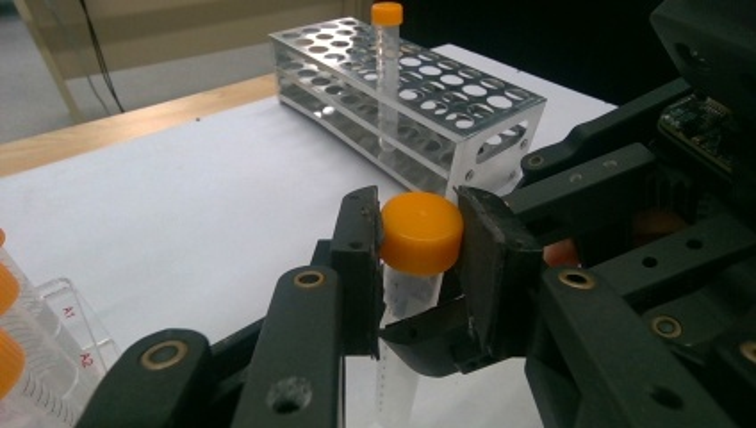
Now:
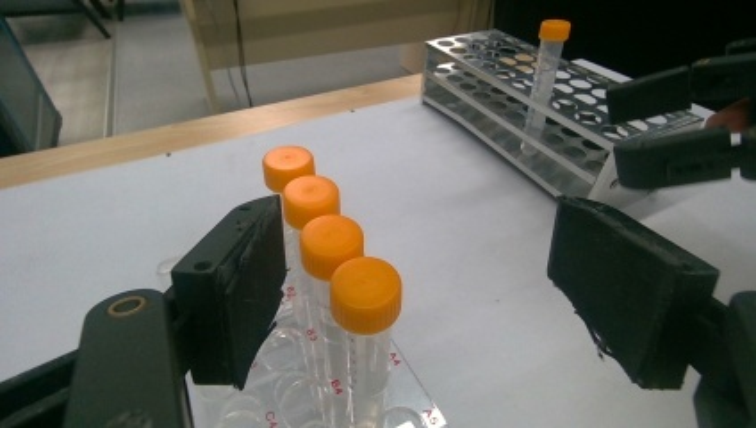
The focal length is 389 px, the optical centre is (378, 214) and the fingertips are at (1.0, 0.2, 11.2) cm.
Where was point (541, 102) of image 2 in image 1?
[388, 94]
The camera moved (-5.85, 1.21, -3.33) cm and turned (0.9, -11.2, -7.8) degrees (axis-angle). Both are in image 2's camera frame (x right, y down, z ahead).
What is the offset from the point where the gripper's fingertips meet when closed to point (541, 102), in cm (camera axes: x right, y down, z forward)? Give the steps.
Match in image 1: (388, 94)
Lens distortion: small
With the camera's turn undone = (388, 94) rotated by (-0.9, 11.2, 7.8) degrees = (481, 105)
Shift in x = 481 - 541 = -60 px
Pixels from centre = 481 - 378 = 103 px
Depth = (focal length * move right - pixels from centre * move ahead) / shift = (389 * (-5.85) - 103 * (-3.33)) / (-60) = (-2275.65 - (-342.99)) / (-60) = -1932.66 / (-60) = 32.2 cm
Right of the camera: about 13.7 cm
Down from the camera: about -9.4 cm
Offset = (right, down, depth) - fingertips = (13.7, -9.4, 32.2) - (1.0, 0.2, 11.2) = (12.7, -9.6, 21.0) cm
Is that point where the fingertips would close? no
